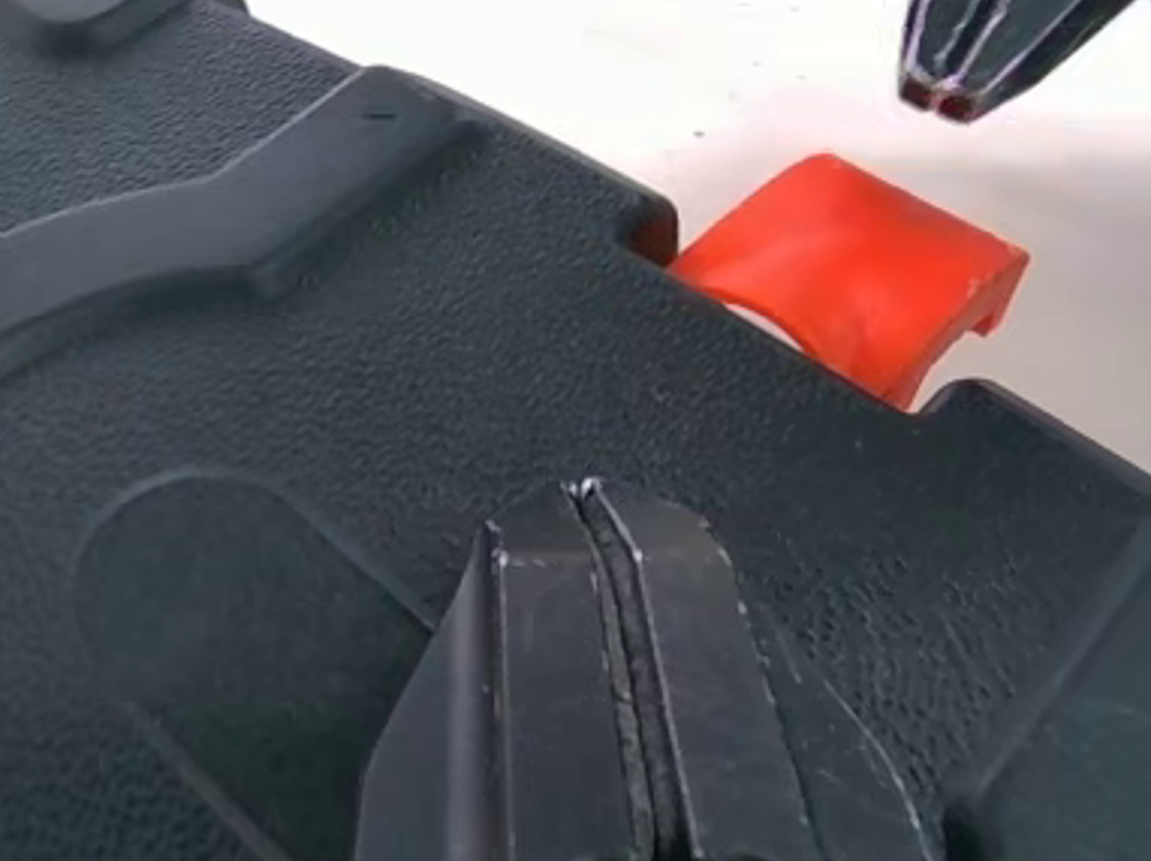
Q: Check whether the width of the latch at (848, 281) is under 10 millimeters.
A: No
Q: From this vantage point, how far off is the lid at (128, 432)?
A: About 111 millimeters
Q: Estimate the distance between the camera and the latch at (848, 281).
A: About 125 millimeters
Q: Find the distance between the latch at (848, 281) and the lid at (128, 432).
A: About 74 millimeters
